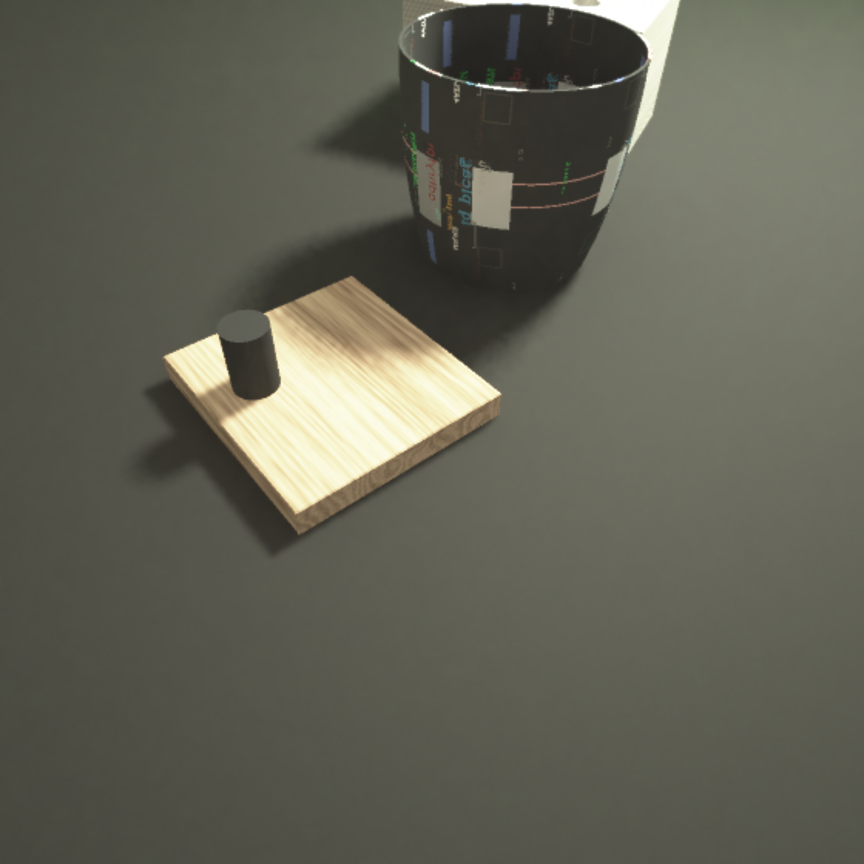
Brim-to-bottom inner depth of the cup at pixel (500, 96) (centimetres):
8.6
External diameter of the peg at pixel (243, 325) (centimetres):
1.8
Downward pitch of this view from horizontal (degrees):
47
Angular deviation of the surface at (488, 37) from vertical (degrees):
1
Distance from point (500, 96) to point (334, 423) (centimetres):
12.9
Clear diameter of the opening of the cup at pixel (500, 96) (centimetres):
9.7
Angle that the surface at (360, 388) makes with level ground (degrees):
0
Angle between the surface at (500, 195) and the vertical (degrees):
5
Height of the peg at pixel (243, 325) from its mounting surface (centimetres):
2.7
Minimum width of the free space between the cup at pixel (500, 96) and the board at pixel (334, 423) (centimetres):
3.9
